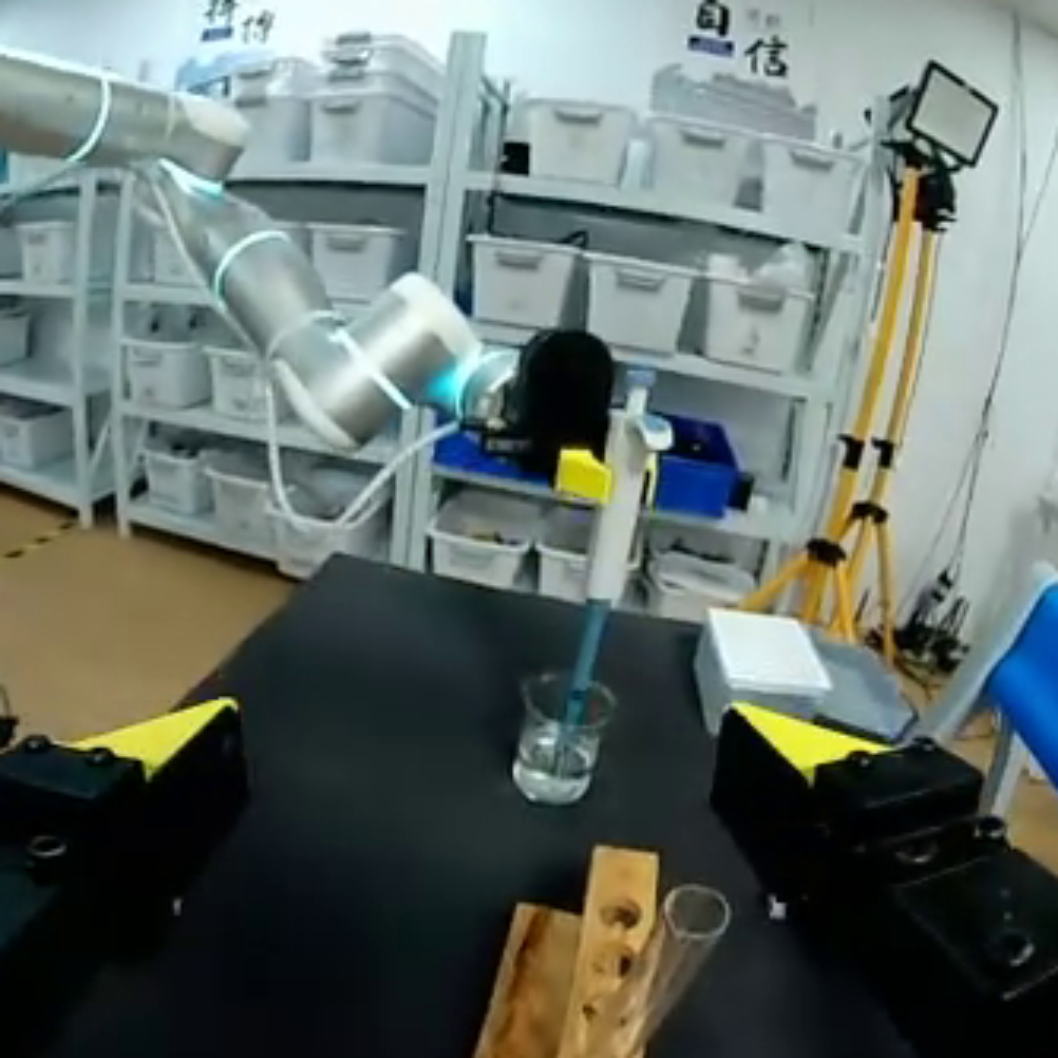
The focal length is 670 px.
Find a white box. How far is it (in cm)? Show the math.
Location: (638, 308)
Edge pixels: (591, 297), (685, 310)
Span in the image = √((685 − 591)² + (310 − 297)²) = 95 px
Physical span ≈ 24.7 cm
Distance from the camera = focal length × physical span / span in the image = 670 × 24.7 / 95 = 174.2 cm
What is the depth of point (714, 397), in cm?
225.3
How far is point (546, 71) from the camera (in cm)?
205.0
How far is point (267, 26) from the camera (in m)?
2.176
